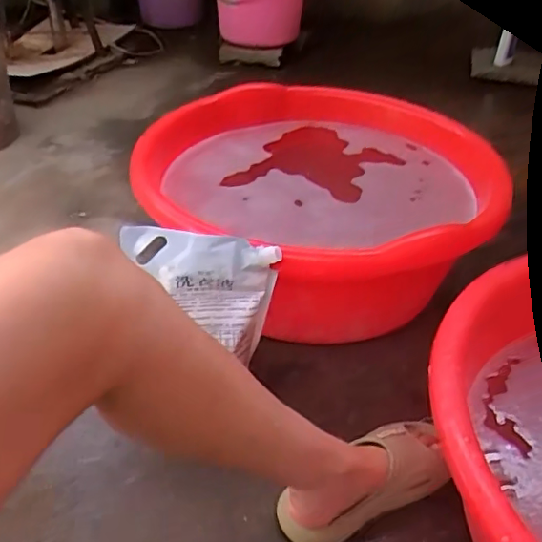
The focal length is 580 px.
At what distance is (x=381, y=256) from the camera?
27.65 inches

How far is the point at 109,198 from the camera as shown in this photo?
121.5cm

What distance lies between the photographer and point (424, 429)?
72.3 centimetres

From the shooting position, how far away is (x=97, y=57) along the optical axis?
181.4 centimetres

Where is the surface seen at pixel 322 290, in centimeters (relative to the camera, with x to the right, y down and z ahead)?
(7.1, 2.7, 80.2)

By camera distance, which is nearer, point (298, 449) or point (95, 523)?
point (298, 449)

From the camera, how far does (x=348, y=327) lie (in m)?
0.867

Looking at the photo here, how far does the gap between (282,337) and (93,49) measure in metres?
1.361

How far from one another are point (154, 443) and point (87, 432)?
1.000 feet

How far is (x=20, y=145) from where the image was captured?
55.62 inches

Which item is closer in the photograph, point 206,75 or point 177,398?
point 177,398

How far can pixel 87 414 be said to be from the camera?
743 mm

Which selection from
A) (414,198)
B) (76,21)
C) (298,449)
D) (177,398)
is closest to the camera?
(177,398)

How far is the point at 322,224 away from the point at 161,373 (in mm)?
530

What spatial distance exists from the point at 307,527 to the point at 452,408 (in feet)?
0.675

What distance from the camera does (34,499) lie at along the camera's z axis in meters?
0.668

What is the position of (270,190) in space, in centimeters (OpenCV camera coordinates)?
(-0.1, -13.2, 94.3)

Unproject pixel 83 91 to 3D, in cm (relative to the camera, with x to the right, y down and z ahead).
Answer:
(-56.0, -53.7, 171.9)

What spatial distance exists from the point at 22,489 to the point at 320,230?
0.534 metres

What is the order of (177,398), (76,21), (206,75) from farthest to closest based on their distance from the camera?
(76,21)
(206,75)
(177,398)

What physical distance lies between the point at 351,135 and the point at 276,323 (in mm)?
463

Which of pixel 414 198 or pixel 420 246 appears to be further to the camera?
pixel 414 198

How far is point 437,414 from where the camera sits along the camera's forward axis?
55.2 centimetres
